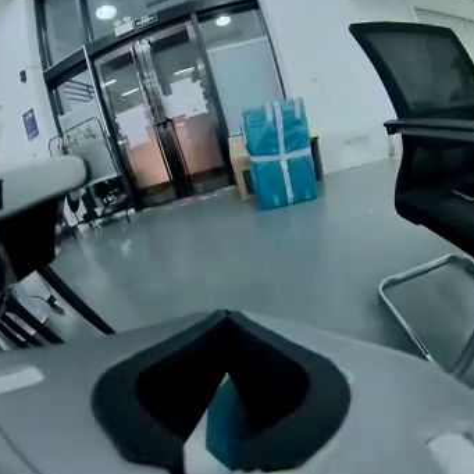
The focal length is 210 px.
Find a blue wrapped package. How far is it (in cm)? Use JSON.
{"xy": [278, 168], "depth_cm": 170.2}
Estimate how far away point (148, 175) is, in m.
3.009
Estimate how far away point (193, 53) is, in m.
2.376
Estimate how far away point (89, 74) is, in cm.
243.2
